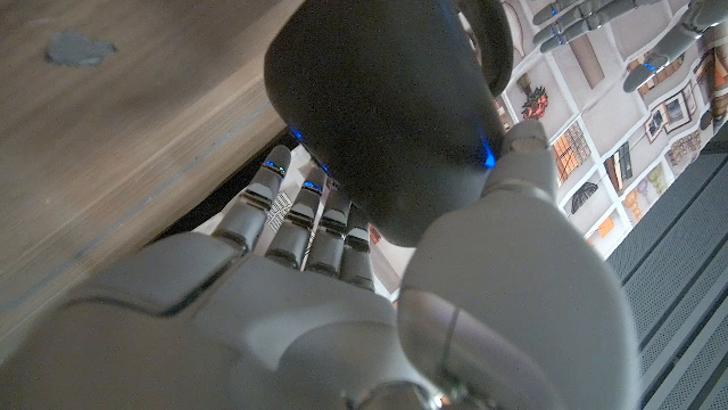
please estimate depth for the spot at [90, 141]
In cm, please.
Approximately 14.7 cm.
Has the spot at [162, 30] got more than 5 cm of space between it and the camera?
Yes.
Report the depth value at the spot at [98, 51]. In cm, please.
The spot at [98, 51] sits about 10.6 cm away.
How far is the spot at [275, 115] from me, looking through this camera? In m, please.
I'd say 0.389 m.
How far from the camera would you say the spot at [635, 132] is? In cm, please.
Somewhere near 75.3 cm.
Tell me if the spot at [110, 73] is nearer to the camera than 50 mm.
No.
